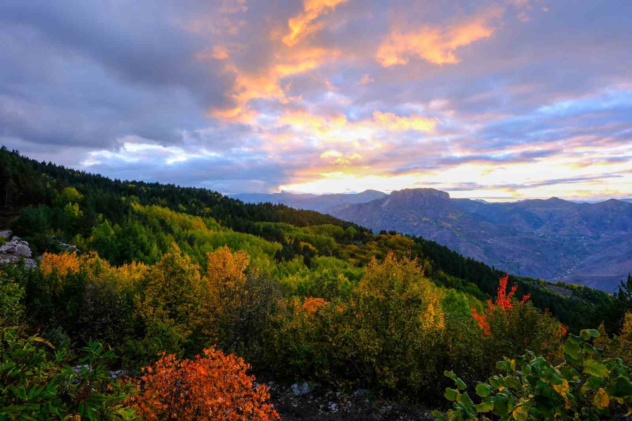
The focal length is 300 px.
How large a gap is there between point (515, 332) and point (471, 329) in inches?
101

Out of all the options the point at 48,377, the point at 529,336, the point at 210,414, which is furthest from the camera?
the point at 529,336

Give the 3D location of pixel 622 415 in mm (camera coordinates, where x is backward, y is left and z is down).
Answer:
(-6508, -6676, 4464)

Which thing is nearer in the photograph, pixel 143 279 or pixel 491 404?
pixel 491 404

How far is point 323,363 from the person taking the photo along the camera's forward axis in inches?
779

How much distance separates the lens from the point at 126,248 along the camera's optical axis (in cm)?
5719

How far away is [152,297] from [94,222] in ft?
170

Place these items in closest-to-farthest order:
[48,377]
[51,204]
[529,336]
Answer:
1. [48,377]
2. [529,336]
3. [51,204]

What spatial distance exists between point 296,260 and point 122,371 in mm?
53971

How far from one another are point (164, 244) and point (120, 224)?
1378cm

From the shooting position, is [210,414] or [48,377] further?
[210,414]

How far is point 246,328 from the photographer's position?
24.1 metres

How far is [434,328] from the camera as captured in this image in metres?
20.6

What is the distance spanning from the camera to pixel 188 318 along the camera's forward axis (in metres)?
26.6

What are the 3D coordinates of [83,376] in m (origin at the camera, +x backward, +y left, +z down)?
(-4.07, 3.16, 2.26)

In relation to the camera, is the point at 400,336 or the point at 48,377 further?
the point at 400,336

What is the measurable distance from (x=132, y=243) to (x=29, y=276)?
31841mm

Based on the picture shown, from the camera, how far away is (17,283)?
76.3ft

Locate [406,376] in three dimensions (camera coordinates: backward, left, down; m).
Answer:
(-18.23, -5.54, 10.12)

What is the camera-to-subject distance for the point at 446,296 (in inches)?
2530

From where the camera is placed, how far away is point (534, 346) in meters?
17.7

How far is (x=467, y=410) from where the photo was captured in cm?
330

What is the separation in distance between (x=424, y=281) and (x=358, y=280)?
62.2 ft
